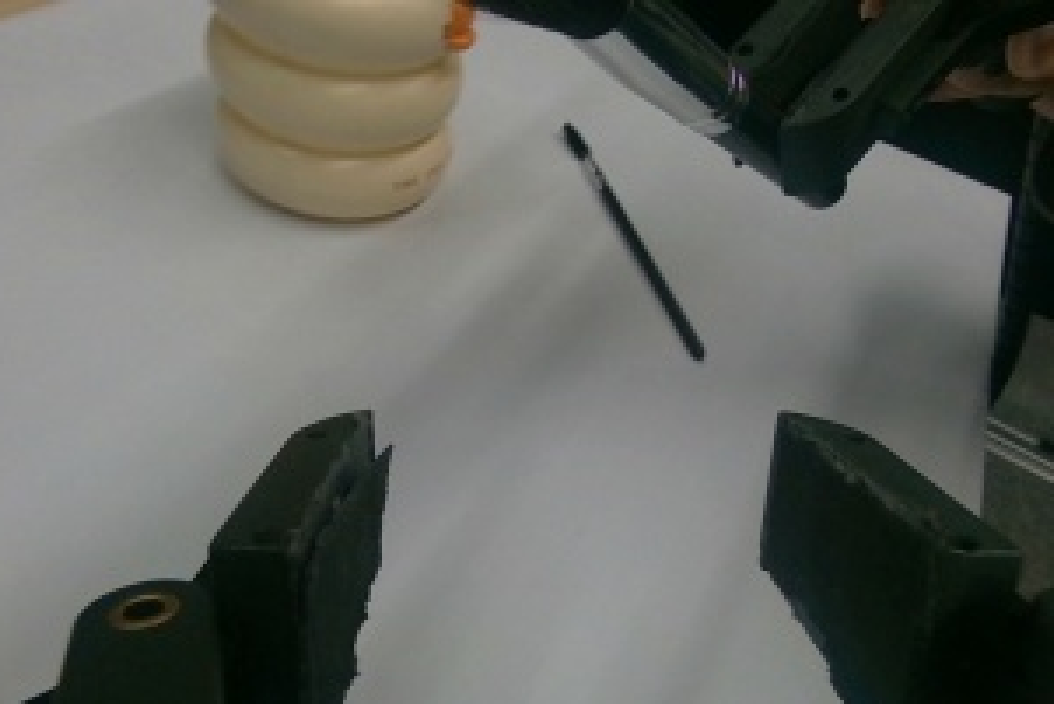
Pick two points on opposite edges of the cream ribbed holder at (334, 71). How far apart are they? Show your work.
Real size ≈ 9.2 cm
Opposite edges: (218, 110), (449, 110)
Size in the image = 449 − 218 = 231 px
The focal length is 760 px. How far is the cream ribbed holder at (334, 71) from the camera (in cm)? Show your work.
Depth = focal length × real size ÷ size in the image = 760 × 9.2 ÷ 231 = 30.3 cm
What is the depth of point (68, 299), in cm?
26.6
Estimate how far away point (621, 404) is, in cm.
29.1
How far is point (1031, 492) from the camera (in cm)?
118.5
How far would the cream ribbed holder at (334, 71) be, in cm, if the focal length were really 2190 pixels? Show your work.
Depth = focal length × real size ÷ size in the image = 2190 × 9.2 ÷ 231 = 87.2 cm
